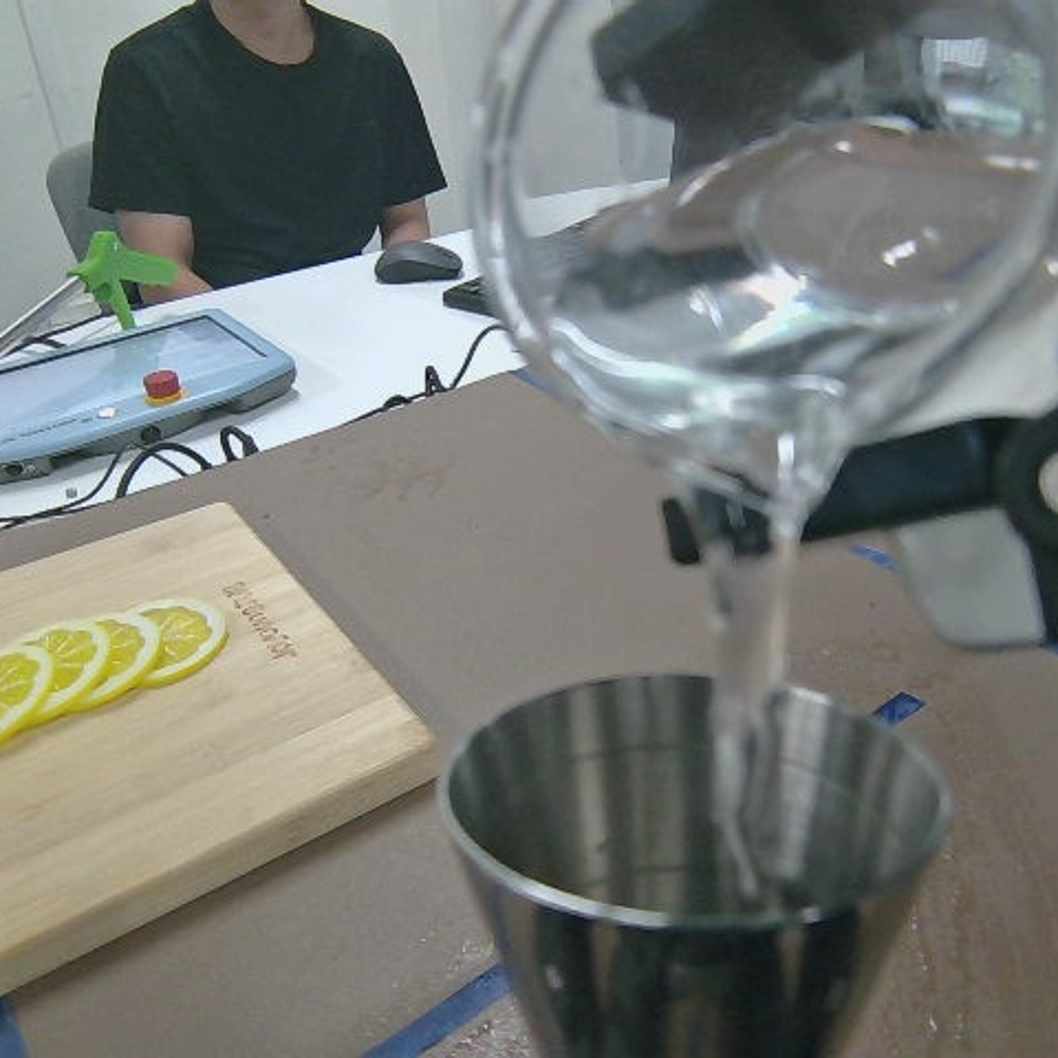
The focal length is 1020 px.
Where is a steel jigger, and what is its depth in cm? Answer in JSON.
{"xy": [697, 880], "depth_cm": 20.5}
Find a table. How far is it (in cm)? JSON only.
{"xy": [369, 336], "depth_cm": 109.1}
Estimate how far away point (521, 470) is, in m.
0.593
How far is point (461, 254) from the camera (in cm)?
131.8
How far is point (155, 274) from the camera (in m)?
1.131
